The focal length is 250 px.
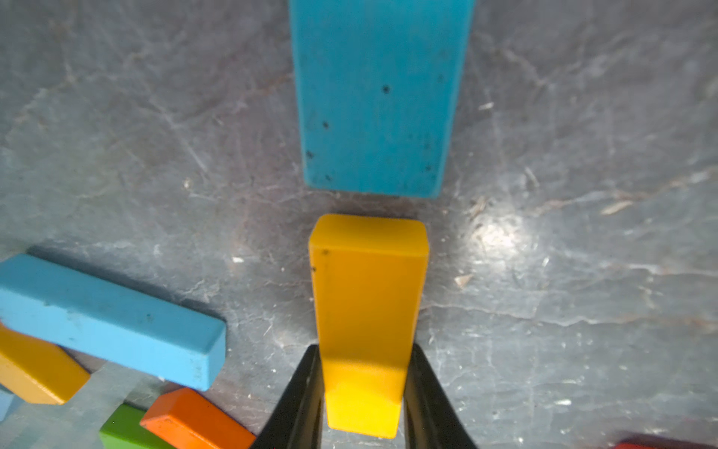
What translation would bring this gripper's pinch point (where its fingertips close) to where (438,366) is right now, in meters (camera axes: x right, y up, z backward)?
(0.030, -0.005, -0.005)

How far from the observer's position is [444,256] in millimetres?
75

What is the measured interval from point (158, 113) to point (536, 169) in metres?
0.096

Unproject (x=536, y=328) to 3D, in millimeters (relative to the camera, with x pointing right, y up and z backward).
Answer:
(58, -35, -84)

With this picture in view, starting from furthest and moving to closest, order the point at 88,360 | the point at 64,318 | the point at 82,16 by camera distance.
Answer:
the point at 88,360 > the point at 64,318 > the point at 82,16

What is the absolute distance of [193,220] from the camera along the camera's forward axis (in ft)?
0.265

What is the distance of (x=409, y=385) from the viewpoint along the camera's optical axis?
0.079m

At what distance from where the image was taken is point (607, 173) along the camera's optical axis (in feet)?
0.192

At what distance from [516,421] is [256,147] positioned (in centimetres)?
14.8

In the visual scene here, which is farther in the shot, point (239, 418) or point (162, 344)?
point (239, 418)

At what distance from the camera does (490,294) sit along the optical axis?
0.080m

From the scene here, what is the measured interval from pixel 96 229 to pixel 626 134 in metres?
0.157

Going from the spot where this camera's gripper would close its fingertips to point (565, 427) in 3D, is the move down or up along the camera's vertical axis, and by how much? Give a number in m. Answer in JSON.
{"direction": "down", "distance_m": 0.035}

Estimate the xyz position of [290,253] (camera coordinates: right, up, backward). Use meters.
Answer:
(-0.023, -0.011, -0.082)

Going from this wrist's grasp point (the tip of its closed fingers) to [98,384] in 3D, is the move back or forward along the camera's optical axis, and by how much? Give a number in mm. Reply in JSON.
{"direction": "forward", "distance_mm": 55}

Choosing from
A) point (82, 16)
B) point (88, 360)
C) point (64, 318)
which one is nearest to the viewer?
point (82, 16)

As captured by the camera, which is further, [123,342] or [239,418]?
[239,418]

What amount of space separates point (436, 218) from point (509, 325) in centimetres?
4.7

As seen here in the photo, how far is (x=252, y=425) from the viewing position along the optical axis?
14.9 centimetres

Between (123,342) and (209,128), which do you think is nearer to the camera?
(209,128)

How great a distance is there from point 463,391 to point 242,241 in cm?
10.5

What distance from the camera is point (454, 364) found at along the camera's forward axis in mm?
98

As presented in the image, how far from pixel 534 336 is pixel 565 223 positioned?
0.139ft

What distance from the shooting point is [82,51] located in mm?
61

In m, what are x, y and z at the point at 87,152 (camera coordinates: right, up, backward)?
(-0.081, 0.018, -0.074)

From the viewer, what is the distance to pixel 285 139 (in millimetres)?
64

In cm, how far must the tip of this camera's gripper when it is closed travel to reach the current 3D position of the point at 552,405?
8.1
